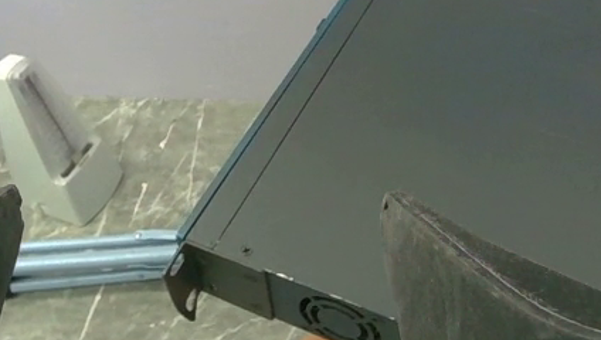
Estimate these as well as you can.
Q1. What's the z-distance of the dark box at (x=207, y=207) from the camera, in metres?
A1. 0.294 m

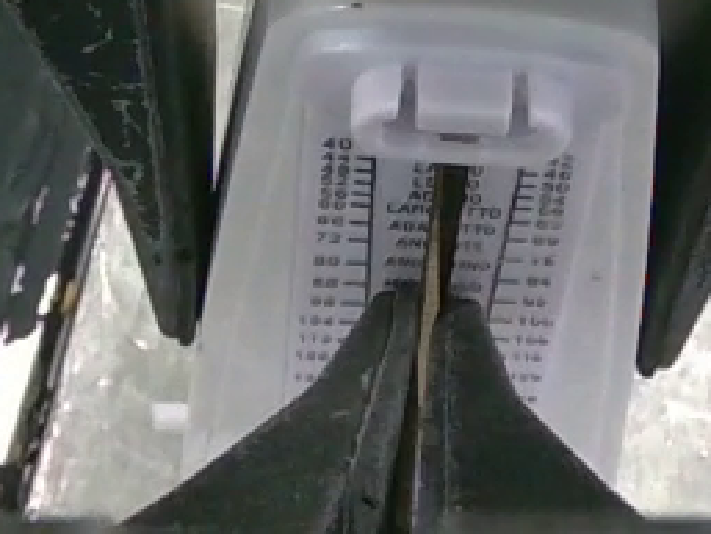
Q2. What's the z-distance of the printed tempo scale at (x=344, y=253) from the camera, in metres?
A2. 0.139 m

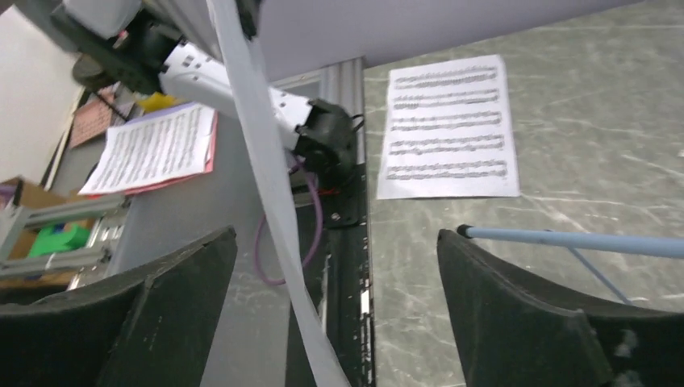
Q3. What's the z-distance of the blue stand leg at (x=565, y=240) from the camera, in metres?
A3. 0.313 m

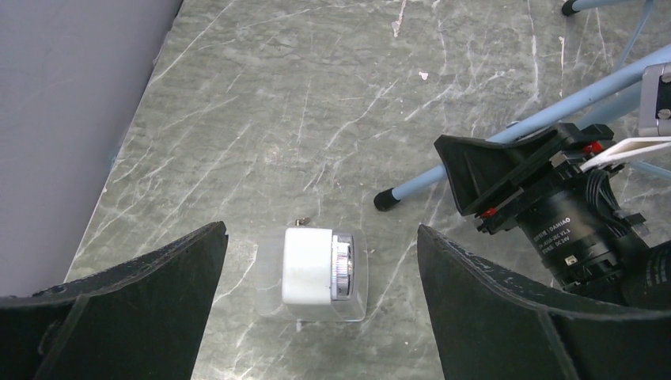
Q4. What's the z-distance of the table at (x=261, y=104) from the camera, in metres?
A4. 0.408 m

